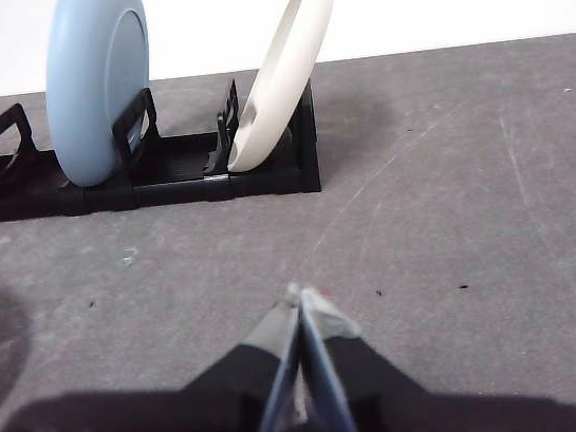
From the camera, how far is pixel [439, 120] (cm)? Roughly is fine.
51 cm
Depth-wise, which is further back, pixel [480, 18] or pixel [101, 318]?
pixel [480, 18]
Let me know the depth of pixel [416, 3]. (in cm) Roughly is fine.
70 cm
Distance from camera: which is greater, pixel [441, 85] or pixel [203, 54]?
pixel [203, 54]
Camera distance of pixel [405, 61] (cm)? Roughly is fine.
70 cm
